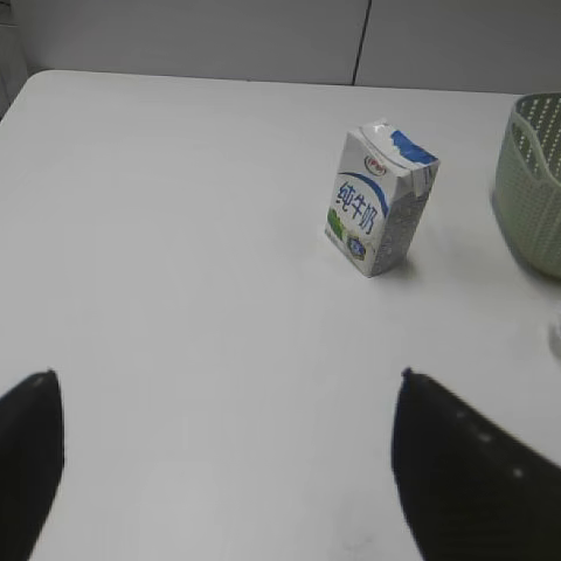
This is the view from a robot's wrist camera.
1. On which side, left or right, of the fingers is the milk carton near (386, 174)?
Right.
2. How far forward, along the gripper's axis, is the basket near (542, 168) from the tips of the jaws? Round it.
33 centimetres.
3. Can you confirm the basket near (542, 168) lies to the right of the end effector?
Yes.
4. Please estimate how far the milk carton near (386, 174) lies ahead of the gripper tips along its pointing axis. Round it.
32 centimetres.
